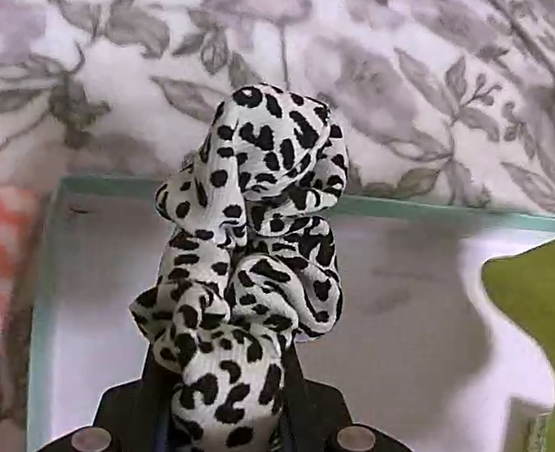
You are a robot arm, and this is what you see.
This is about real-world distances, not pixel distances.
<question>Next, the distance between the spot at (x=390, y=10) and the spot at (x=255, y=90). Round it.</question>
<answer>Approximately 26 centimetres.</answer>
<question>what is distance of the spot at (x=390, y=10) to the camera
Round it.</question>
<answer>Approximately 32 centimetres.</answer>
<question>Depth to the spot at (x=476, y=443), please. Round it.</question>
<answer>Approximately 22 centimetres.</answer>
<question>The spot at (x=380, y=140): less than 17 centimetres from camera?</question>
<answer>No.</answer>
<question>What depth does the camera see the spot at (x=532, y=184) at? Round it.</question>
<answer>Approximately 30 centimetres.</answer>
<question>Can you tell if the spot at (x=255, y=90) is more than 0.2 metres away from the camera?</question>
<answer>No.</answer>
